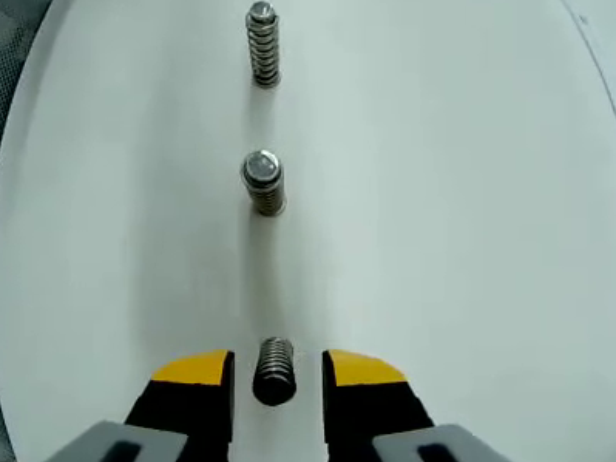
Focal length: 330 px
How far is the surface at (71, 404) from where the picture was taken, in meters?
around 0.15 m

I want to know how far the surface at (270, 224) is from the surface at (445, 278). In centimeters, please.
around 10 cm

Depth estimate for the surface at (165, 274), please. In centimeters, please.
around 16 cm

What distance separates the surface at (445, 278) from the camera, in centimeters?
around 17 cm

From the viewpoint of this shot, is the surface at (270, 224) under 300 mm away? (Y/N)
Y

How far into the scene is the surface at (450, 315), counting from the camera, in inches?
around 7 in

